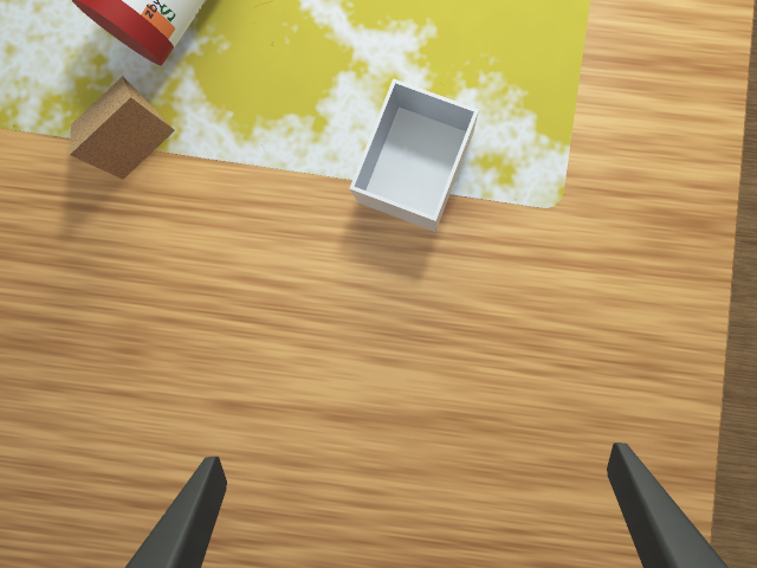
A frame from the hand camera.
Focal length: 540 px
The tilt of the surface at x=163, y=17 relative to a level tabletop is 68 deg.
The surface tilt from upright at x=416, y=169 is 90 deg.
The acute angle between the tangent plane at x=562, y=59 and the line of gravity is 90 deg.
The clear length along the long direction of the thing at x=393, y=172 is 2.9 in.
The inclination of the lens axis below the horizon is 83 deg.
